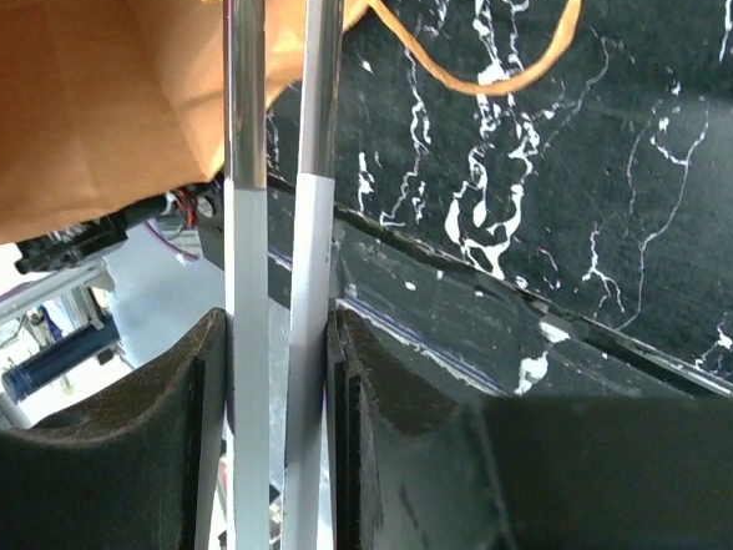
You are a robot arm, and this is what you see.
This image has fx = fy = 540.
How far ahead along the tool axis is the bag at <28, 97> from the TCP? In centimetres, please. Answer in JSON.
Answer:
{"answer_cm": 19.4}
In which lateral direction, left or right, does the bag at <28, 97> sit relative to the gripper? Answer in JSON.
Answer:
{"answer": "left"}
